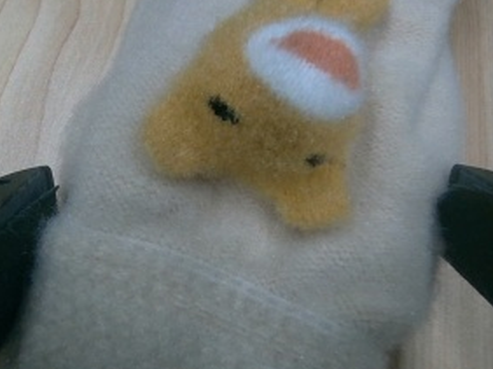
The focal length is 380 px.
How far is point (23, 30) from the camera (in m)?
0.131
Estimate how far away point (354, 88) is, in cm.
6.3
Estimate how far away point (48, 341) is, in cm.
5.8
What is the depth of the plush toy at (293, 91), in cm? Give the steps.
Physical size ≈ 3.0 cm
Edge pixels: (186, 71), (362, 105)
Size in pixels = sqrt((362 - 186)^2 + (105 - 71)^2) = 179 px
Depth = focal length * physical size / size in pixels = 380 * 3.0 / 179 = 6.4 cm
